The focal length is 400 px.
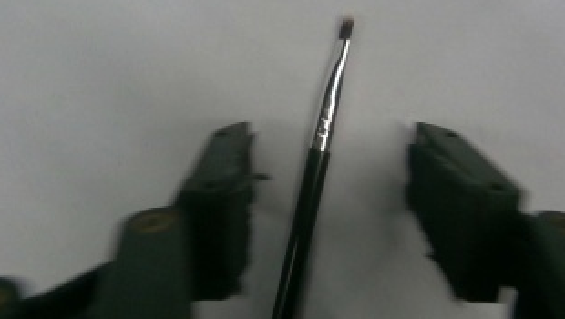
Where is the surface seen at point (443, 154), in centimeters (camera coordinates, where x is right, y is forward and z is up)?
(3.3, 8.0, 0.1)

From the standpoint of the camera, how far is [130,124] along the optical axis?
4.40 inches

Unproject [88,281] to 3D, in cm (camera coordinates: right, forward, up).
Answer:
(-3.1, 6.4, -1.9)

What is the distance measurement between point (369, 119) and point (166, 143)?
0.057m

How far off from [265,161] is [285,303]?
0.039m

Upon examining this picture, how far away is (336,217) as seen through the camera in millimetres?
110

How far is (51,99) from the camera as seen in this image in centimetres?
11.2

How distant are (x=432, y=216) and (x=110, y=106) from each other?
0.292ft

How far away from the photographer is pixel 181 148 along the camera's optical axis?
11.1 centimetres

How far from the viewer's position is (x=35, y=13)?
11.2 centimetres

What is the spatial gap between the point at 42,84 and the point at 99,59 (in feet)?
0.058

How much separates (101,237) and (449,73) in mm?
107

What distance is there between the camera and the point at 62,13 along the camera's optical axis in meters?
0.111

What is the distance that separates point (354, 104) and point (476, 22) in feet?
0.134

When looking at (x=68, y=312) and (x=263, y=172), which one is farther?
(x=263, y=172)

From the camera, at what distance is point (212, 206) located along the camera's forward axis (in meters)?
0.068

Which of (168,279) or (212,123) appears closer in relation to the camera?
(168,279)

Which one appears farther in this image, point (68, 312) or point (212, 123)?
point (212, 123)

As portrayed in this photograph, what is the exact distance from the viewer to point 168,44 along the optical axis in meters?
0.110

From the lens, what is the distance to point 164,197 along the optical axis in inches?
4.42

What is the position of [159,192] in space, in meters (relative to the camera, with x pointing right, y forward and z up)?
(-0.034, 0.112, -0.009)
